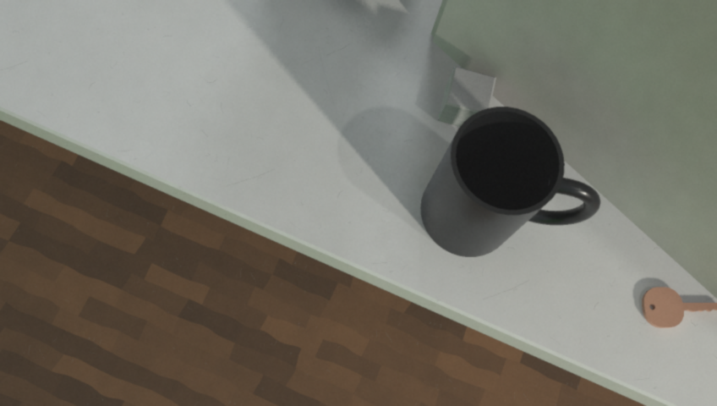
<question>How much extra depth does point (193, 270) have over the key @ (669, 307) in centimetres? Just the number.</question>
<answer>91.6</answer>
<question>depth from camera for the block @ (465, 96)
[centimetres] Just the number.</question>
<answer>50.6</answer>
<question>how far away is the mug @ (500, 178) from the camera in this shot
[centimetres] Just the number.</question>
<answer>50.9</answer>
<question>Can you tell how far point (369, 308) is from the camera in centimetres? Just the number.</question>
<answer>142.6</answer>
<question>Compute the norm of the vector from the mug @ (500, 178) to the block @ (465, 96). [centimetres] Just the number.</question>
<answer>6.2</answer>
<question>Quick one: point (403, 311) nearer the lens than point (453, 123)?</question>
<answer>no</answer>
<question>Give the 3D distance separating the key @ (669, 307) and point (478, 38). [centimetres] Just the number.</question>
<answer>22.5</answer>
